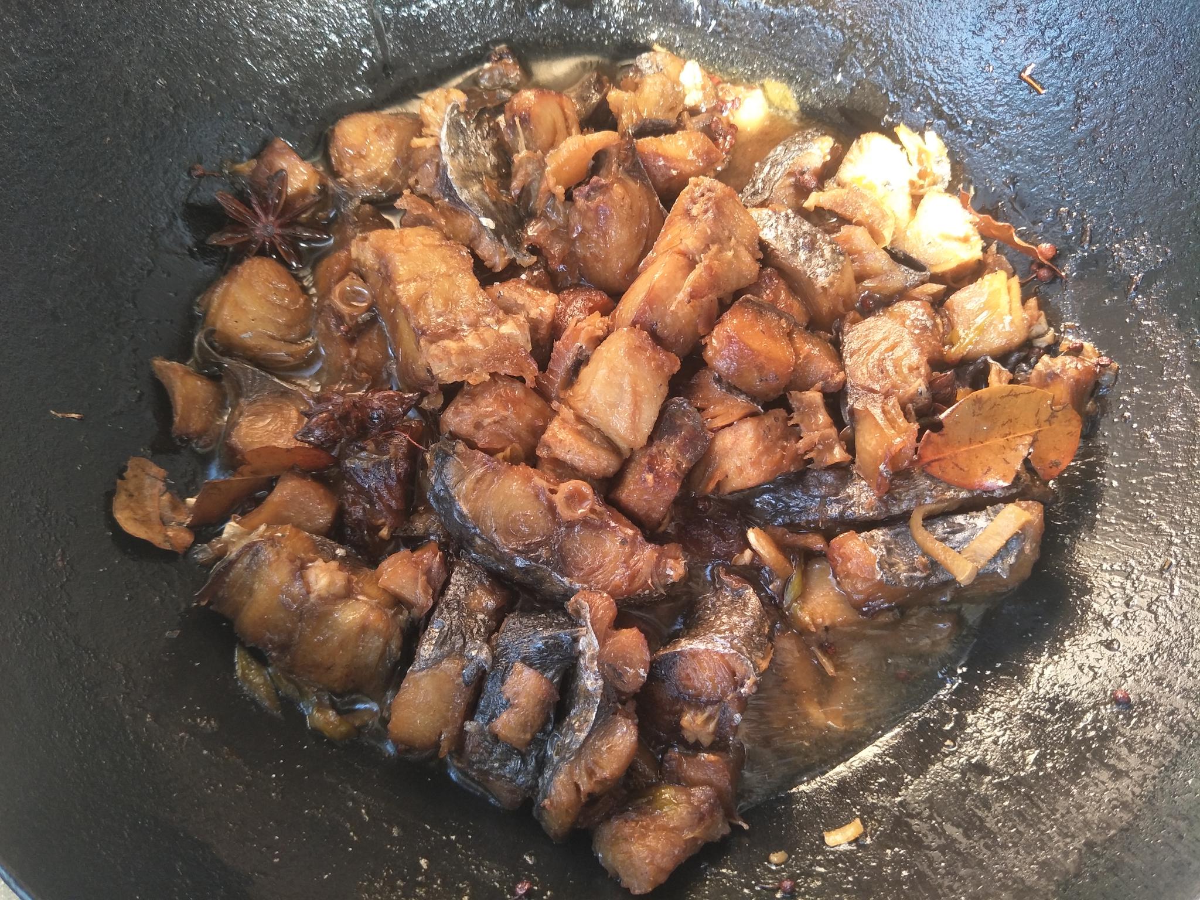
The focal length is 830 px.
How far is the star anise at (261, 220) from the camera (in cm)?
26.2
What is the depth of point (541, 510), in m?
0.20
